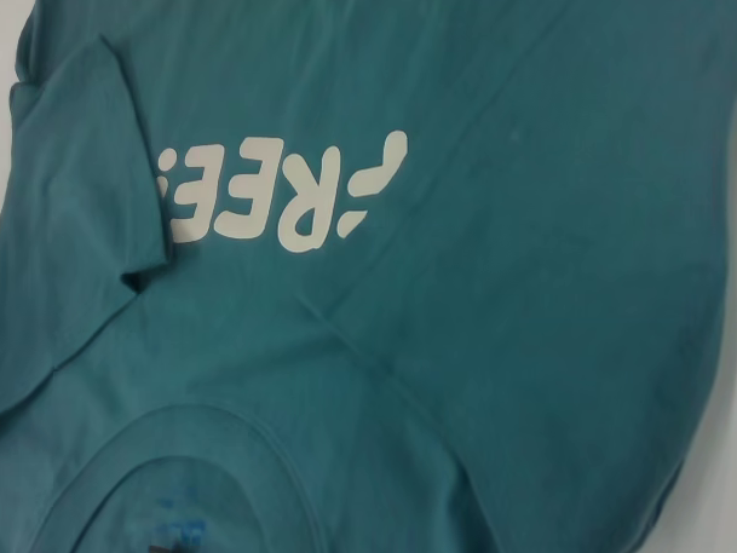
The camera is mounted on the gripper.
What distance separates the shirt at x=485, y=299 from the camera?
about 28.0 centimeters
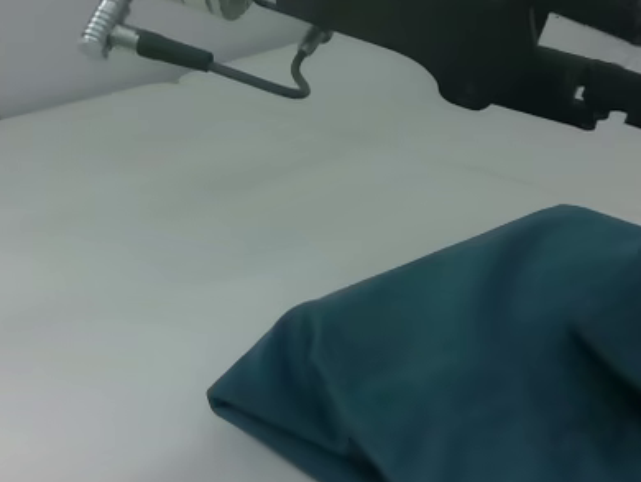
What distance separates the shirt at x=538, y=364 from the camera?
about 45.3 centimeters
